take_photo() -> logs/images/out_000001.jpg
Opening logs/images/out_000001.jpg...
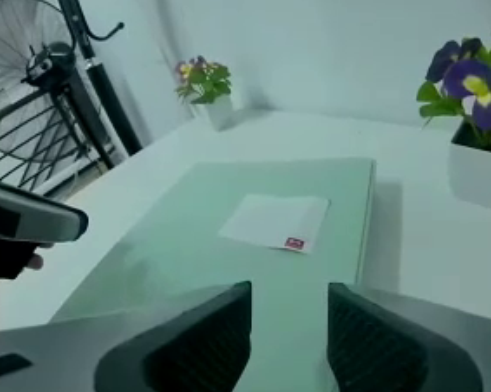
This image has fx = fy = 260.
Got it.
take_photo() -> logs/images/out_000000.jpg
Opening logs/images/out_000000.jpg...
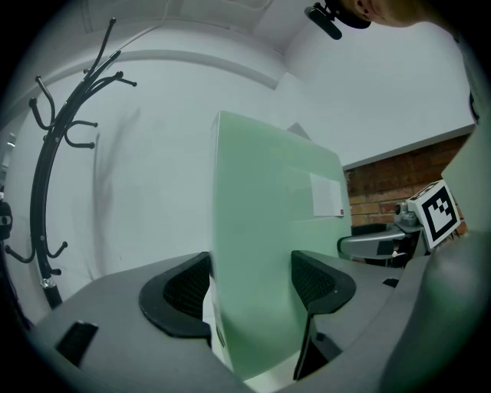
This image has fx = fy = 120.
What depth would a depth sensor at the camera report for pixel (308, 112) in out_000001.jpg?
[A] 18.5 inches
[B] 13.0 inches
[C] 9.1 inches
[A] 18.5 inches
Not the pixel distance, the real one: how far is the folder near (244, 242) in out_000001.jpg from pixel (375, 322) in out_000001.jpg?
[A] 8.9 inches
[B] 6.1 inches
[B] 6.1 inches
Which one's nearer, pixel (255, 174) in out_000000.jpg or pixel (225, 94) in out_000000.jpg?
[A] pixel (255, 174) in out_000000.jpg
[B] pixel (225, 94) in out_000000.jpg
[A] pixel (255, 174) in out_000000.jpg
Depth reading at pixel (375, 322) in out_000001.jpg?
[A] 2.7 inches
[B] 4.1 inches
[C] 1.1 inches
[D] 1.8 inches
[A] 2.7 inches
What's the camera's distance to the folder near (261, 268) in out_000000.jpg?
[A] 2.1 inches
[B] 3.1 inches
[B] 3.1 inches
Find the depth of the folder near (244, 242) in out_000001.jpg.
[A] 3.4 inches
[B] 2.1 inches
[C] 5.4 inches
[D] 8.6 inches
[D] 8.6 inches
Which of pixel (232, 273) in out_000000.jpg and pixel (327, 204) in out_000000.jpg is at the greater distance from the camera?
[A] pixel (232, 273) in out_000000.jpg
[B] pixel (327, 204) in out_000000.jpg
[B] pixel (327, 204) in out_000000.jpg
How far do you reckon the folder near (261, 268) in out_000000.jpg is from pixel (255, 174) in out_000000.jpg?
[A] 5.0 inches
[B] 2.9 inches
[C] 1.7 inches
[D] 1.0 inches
[B] 2.9 inches
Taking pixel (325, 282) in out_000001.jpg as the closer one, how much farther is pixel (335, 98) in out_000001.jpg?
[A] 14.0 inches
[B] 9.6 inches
[B] 9.6 inches
